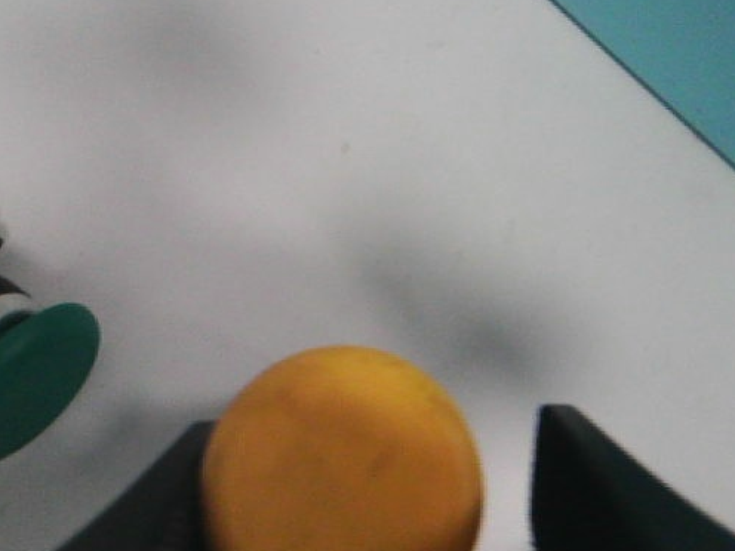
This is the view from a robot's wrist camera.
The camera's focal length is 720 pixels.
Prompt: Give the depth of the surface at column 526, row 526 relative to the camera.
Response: around 18.2 cm

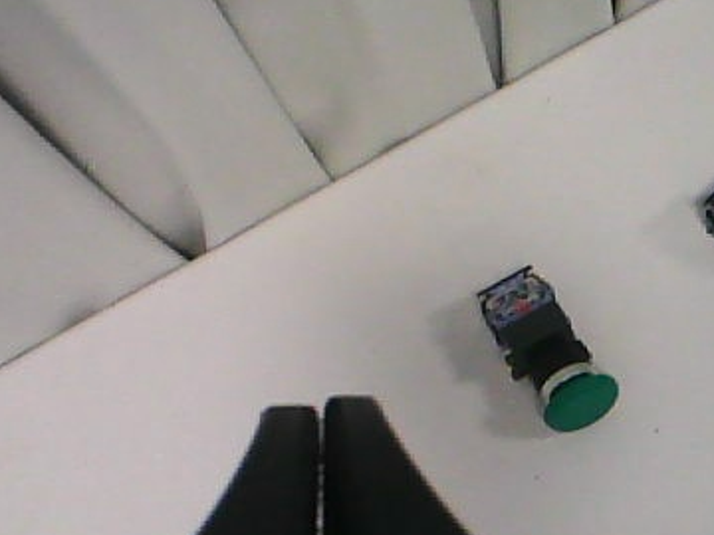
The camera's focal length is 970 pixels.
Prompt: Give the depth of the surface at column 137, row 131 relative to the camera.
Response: around 48.1 cm

